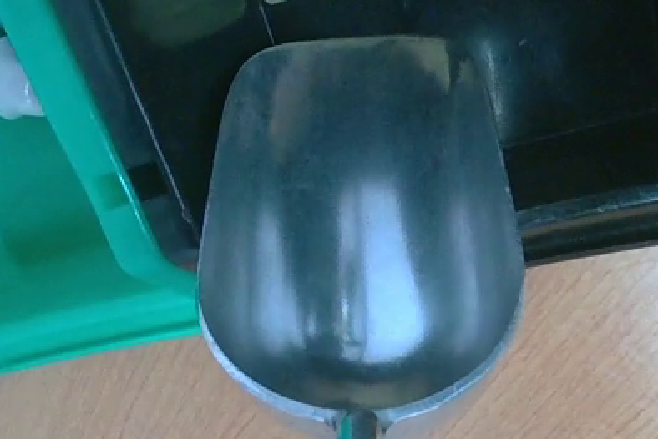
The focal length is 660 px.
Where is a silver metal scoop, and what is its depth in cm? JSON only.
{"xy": [359, 254], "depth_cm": 11.8}
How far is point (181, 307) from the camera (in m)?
0.175
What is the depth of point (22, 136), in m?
0.204
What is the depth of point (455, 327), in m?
0.114
